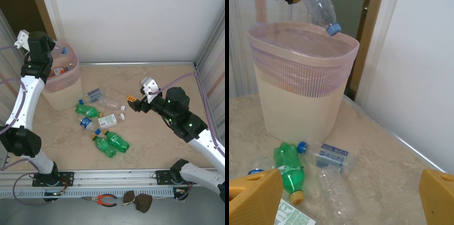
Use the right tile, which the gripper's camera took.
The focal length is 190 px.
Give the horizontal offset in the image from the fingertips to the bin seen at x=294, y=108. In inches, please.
left: 5.7 in
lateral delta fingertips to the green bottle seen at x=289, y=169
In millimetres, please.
left: 145 mm
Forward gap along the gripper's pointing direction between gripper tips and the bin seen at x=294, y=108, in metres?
0.352 m
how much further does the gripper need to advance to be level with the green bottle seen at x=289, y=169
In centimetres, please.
25.2 cm
